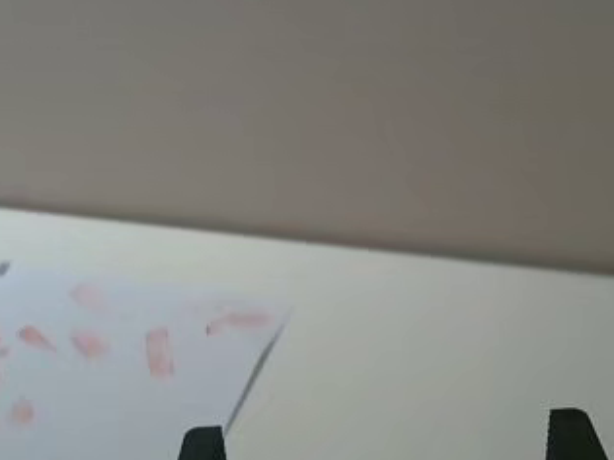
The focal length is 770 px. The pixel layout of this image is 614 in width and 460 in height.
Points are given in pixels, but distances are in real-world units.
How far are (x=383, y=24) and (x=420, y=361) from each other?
0.199 metres

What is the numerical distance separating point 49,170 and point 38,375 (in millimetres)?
187

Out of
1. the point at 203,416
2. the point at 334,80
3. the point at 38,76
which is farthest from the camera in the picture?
the point at 38,76

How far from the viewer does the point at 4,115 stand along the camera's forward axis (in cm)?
55.0

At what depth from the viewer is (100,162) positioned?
0.549 m

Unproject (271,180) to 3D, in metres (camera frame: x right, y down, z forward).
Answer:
(-0.023, -0.033, 0.522)

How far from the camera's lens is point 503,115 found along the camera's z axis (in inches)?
18.22

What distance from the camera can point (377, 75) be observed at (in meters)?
0.471

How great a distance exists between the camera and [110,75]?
51.5cm

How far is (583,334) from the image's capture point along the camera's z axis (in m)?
0.432

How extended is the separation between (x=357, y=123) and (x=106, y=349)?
0.204 meters

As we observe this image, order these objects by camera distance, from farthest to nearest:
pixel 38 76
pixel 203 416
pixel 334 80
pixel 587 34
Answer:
pixel 38 76 > pixel 334 80 > pixel 587 34 > pixel 203 416

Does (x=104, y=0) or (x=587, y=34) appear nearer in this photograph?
(x=587, y=34)

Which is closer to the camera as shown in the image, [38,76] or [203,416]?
[203,416]

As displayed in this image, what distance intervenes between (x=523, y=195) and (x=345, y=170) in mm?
116

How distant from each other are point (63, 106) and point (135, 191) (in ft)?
0.244

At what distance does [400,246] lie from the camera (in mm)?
523

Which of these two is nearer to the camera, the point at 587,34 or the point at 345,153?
the point at 587,34

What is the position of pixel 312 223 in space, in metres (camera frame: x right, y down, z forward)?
(0.005, -0.005, 0.531)

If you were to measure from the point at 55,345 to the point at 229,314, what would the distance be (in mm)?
98

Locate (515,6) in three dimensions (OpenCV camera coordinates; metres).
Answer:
(0.120, -0.128, 0.431)

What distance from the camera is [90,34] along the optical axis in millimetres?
504

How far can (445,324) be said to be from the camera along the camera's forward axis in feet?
1.461
